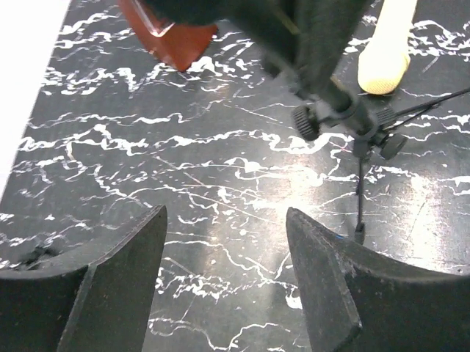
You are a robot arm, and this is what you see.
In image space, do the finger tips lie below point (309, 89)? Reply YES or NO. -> YES
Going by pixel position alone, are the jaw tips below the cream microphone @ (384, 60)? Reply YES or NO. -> YES
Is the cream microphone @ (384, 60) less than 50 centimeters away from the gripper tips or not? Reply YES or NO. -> YES
